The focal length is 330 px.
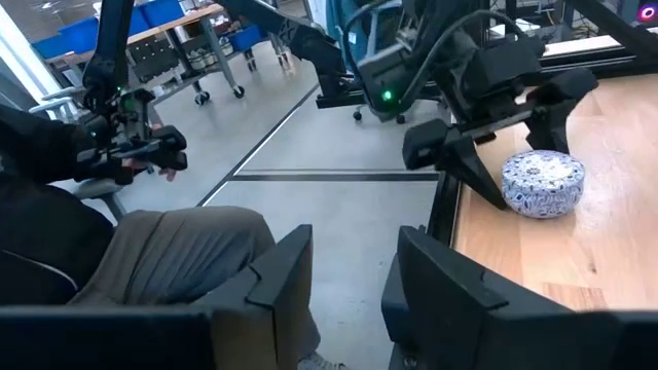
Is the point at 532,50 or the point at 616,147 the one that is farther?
the point at 616,147

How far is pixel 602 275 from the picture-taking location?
235mm

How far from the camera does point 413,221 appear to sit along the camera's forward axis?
149.2 centimetres

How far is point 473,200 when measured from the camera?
1.098 feet

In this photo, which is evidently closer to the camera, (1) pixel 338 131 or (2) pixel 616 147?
(2) pixel 616 147

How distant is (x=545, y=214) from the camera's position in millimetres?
286

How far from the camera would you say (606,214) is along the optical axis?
0.276 m

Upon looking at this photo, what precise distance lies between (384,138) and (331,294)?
1.235m

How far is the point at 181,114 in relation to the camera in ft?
13.012

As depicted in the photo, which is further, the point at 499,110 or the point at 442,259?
the point at 499,110

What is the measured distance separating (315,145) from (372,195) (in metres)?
0.812

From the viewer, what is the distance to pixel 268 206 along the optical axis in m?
1.905

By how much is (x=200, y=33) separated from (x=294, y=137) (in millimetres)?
2009

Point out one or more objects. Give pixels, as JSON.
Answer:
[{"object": "seated person", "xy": [122, 256]}]

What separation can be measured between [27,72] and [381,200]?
405.2 cm

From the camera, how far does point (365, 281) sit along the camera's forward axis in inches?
50.85

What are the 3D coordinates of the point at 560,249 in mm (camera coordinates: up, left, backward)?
(-52, -184, -262)

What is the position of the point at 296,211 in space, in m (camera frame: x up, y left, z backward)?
(-0.149, 0.166, -1.792)
